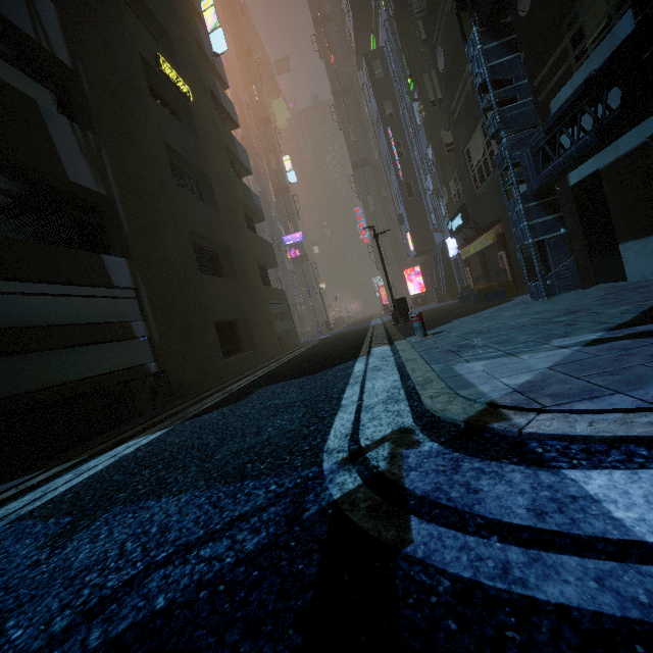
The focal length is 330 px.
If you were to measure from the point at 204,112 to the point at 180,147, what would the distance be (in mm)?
4760

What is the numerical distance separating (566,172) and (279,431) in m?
7.54

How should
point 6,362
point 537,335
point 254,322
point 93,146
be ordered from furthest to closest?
point 254,322 > point 93,146 > point 6,362 > point 537,335

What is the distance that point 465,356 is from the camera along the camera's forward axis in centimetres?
409

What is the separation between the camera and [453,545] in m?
1.22

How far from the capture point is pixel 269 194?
39062mm

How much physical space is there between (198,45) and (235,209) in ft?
31.1

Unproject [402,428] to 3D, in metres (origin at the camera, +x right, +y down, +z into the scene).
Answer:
(0.59, 0.78, 2.52)

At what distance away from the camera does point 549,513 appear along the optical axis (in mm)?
1250

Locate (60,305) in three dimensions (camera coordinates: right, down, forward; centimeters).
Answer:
(-469, -37, 577)

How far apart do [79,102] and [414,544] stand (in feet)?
35.7

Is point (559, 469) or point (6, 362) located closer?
point (559, 469)

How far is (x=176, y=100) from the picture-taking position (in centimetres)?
1309

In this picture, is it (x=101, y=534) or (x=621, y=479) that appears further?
(x=101, y=534)

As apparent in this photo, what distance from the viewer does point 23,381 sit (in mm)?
4883

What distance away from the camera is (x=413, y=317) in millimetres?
6898

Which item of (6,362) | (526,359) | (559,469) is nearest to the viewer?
(559,469)

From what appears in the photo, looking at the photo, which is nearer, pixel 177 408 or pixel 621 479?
pixel 621 479

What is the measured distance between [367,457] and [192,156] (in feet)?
45.3

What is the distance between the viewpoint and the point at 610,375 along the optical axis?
2.27 metres

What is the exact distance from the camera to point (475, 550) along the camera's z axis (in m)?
1.17

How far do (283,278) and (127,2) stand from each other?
2649 cm

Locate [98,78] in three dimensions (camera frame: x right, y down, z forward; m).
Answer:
(-5.81, -6.33, 8.31)
